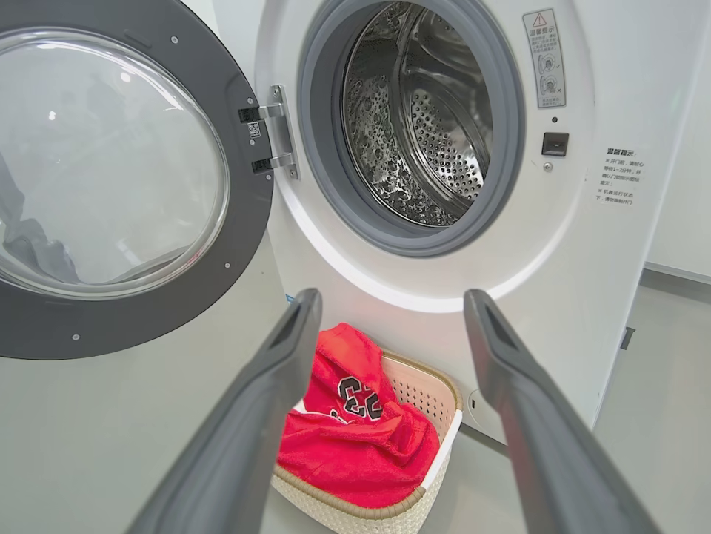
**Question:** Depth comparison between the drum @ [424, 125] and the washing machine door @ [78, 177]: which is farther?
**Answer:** the drum

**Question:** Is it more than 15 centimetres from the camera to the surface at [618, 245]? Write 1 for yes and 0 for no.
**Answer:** 1

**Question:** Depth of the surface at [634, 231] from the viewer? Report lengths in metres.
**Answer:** about 0.317 metres

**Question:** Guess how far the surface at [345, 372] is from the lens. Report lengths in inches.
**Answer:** about 23.8 inches

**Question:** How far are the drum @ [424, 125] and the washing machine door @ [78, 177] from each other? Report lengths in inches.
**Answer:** about 26.1 inches

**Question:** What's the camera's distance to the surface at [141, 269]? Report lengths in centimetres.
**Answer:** about 46.3 centimetres

